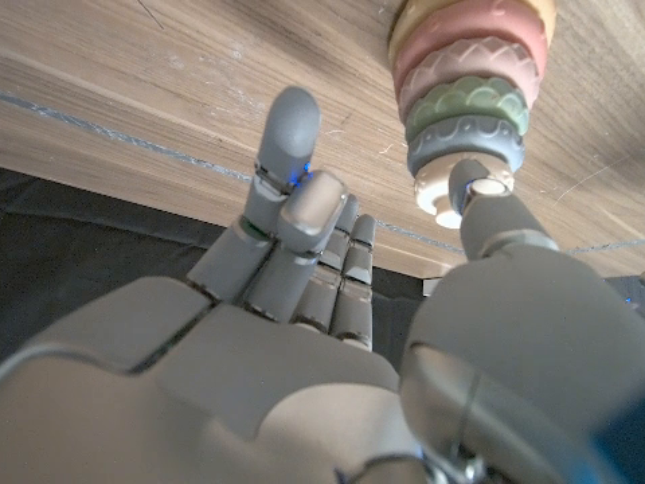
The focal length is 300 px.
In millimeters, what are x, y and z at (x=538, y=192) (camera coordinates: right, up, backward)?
(254, 53, -344)

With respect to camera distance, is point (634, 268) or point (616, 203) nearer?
point (616, 203)

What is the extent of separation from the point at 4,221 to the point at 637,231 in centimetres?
94.8

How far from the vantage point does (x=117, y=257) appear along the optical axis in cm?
55.4

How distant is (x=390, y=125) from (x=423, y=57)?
111 millimetres

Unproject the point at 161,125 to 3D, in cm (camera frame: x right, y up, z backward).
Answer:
(-17.0, 11.3, -33.0)

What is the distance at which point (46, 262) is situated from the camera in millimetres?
514

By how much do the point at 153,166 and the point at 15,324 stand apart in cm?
33.5

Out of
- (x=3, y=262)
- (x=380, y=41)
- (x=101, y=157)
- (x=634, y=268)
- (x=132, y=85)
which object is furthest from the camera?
(x=634, y=268)

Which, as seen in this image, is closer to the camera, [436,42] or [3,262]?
[436,42]

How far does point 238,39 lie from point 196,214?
41.9 cm

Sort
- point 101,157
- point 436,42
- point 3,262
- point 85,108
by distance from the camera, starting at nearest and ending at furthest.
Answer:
point 436,42 → point 85,108 → point 101,157 → point 3,262

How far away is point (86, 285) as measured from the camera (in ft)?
1.738

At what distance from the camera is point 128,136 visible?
0.358 metres

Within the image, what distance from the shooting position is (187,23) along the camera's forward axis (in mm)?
213

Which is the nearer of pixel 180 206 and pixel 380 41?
pixel 380 41

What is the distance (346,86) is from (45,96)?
11.76 inches

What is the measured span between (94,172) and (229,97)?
0.326 meters

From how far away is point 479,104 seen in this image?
0.145m

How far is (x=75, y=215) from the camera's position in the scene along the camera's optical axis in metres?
0.539

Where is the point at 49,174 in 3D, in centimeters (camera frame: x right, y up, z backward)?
(-43.2, 9.9, -49.8)

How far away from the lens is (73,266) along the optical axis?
1.728 feet

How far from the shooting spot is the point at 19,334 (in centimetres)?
48.4
